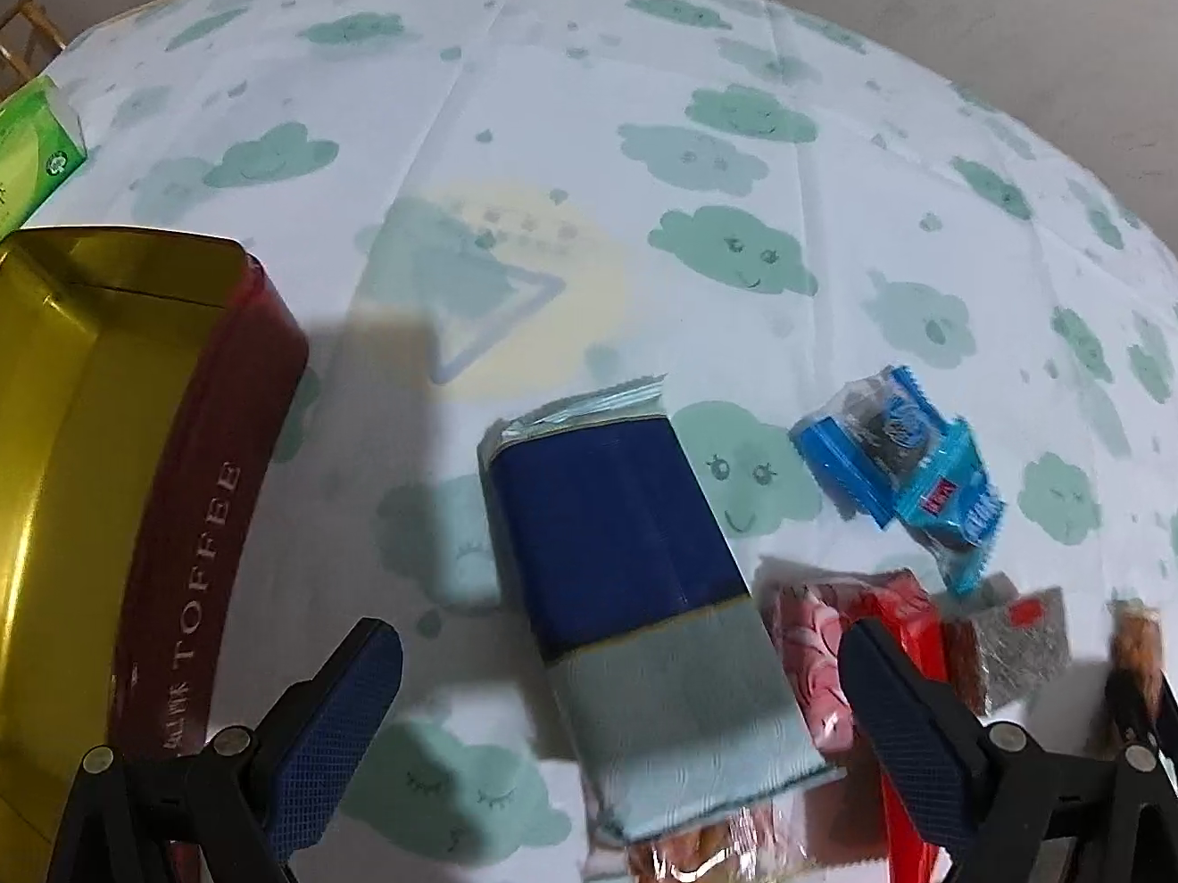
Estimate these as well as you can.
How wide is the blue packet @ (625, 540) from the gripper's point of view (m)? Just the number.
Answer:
0.054
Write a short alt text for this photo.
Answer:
A robot gripper hovers over wrapped snacks on a tablecloth printed with smiling green clouds.
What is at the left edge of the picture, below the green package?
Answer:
An open dark red box with a gold interior
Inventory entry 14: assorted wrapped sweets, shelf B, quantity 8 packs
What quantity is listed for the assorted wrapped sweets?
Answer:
The listed quantity is 8 packs.
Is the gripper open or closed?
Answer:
Open
